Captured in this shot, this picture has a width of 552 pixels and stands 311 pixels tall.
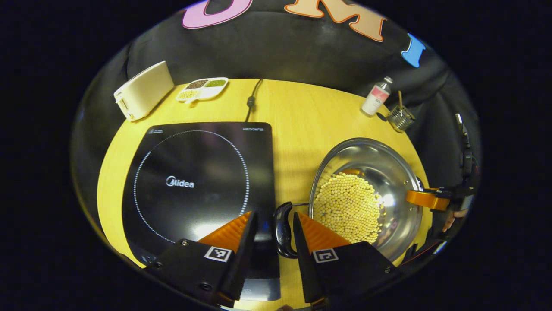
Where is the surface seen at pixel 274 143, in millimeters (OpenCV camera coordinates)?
(-3, -34, 273)

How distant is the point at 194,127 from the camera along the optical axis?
206 millimetres

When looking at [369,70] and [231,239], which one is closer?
[231,239]

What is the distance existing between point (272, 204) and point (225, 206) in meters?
0.06

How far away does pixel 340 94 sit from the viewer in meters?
0.45

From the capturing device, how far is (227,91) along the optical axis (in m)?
0.36

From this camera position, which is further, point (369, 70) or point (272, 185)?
point (369, 70)

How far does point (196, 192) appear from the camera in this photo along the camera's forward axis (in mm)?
151

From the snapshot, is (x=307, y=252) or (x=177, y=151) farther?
(x=177, y=151)

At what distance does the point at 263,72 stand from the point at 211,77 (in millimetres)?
192

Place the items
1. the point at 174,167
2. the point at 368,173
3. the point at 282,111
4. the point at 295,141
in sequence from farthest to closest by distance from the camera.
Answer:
1. the point at 282,111
2. the point at 295,141
3. the point at 368,173
4. the point at 174,167

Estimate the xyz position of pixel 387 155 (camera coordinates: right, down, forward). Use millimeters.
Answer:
(180, -6, 169)

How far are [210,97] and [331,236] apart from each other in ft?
1.37

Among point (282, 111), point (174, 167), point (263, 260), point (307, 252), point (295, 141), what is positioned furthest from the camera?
point (282, 111)

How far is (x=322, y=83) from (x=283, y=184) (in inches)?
18.75

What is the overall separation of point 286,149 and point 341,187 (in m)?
0.13

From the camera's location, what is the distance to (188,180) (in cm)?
15.6

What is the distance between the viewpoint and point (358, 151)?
182mm

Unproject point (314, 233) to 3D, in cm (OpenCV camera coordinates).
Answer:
(3.1, 6.8, 9.2)

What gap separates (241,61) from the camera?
347mm

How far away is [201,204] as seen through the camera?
0.472 feet

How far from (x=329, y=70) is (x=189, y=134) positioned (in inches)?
19.95

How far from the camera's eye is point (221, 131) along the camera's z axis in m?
0.21
